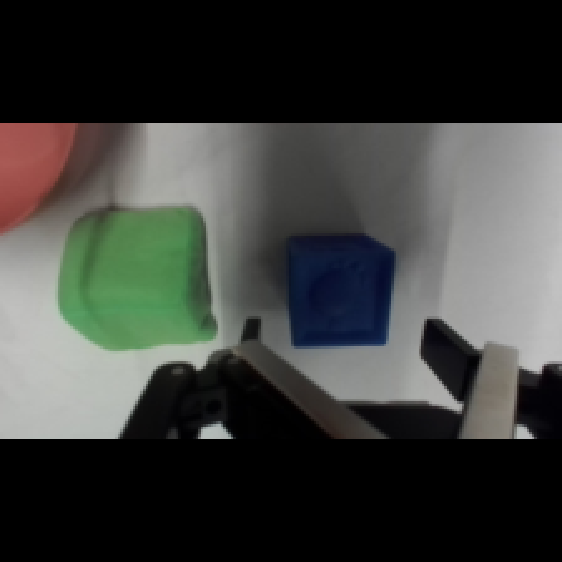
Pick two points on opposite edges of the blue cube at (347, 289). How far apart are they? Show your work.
Actual size ≈ 5.2 cm
Opposite edges: (289, 289), (390, 289)
Apparent size = 390 − 289 = 101 px
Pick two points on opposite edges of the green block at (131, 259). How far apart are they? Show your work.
Actual size ≈ 9.0 cm
Opposite edges: (126, 210), (141, 347)
Apparent size = √((141 − 126)² + (347 − 210)²) = 138 px
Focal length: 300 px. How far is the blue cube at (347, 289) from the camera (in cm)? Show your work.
Depth = focal length × actual size / apparent size = 300 × 5.2 / 101 = 15.4 cm
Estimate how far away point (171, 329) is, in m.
0.19
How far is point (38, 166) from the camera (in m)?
0.19
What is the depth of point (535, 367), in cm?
23.7
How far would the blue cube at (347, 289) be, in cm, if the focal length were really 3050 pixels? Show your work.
Depth = focal length × actual size / apparent size = 3050 × 5.2 / 101 = 157.0 cm
